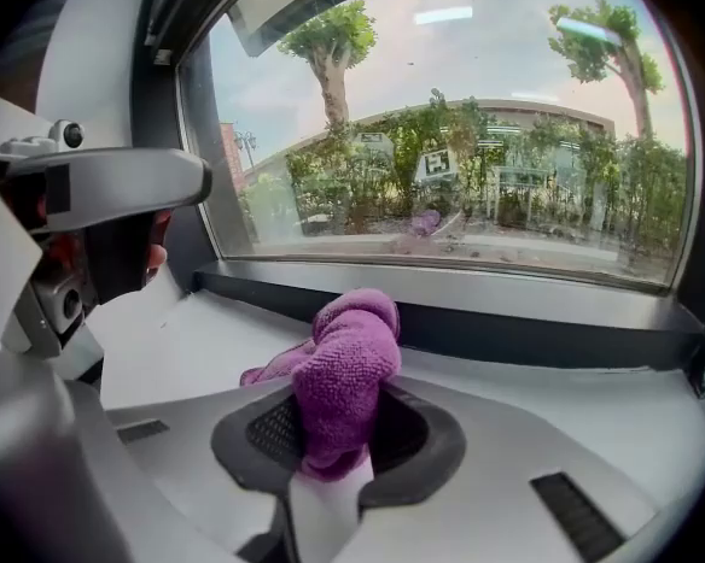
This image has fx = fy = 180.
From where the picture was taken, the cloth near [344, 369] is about 7.1 cm away.
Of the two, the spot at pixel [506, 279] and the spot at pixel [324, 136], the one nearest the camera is the spot at pixel [506, 279].
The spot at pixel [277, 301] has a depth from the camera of 23.0 cm.
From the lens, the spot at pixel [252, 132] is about 23.3 cm away.
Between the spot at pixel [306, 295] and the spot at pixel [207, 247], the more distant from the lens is the spot at pixel [207, 247].
